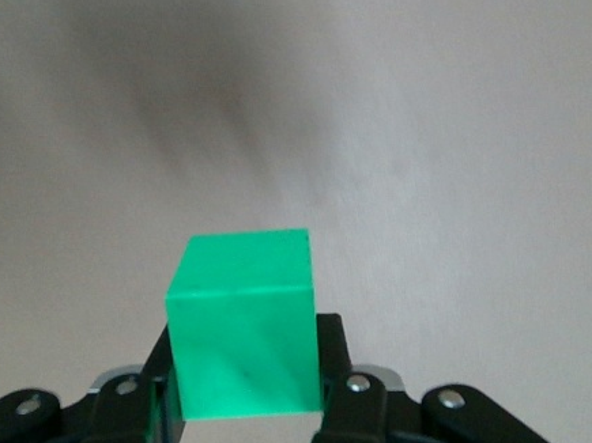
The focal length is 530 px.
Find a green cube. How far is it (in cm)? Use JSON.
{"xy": [240, 296], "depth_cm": 12.0}
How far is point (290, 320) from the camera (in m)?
0.120
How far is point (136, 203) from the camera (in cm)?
28.1
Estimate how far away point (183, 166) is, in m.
0.278
